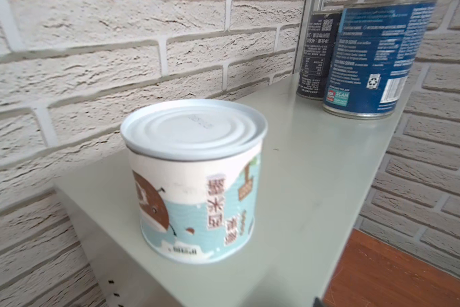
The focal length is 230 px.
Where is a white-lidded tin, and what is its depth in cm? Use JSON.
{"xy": [194, 142], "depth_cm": 10.5}
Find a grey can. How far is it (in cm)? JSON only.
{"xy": [324, 21], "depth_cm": 31.2}
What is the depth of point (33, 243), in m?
0.298
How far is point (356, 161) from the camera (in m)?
0.206
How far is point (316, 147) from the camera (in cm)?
23.2
